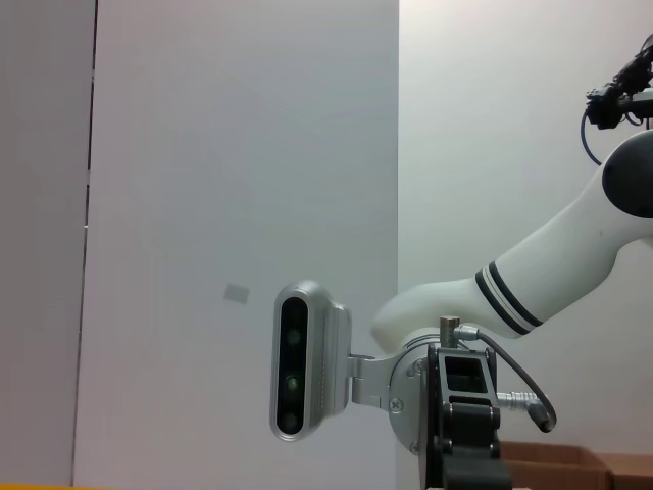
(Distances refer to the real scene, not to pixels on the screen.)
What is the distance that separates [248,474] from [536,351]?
204.4 cm

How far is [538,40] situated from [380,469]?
80.56 inches

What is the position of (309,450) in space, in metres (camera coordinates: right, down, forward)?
(-0.012, 0.248, 0.763)

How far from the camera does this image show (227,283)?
2.604ft

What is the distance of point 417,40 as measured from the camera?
2.386m

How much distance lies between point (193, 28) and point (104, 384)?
479mm

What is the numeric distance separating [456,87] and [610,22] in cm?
61.7

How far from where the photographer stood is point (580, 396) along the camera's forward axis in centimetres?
252.2

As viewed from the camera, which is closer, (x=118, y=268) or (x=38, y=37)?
(x=38, y=37)

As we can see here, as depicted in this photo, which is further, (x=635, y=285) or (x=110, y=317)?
(x=635, y=285)

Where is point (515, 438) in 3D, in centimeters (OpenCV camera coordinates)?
(81.6, 79.4, 261.0)

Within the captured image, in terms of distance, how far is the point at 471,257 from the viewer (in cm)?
237.2

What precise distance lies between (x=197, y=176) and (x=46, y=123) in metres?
0.185

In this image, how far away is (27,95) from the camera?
2.280 ft

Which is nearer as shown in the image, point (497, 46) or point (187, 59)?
point (187, 59)

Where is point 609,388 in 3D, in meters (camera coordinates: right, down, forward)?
(1.159, 0.562, 2.509)

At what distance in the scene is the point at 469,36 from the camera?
2366mm

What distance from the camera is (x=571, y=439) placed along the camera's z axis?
2.518 meters

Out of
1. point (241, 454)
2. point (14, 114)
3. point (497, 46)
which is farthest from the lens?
point (497, 46)

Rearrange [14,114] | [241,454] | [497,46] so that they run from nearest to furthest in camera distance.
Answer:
[14,114]
[241,454]
[497,46]

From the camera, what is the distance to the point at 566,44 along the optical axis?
7.664 ft

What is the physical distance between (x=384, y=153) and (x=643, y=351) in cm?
215.5

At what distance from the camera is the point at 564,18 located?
7.707 feet
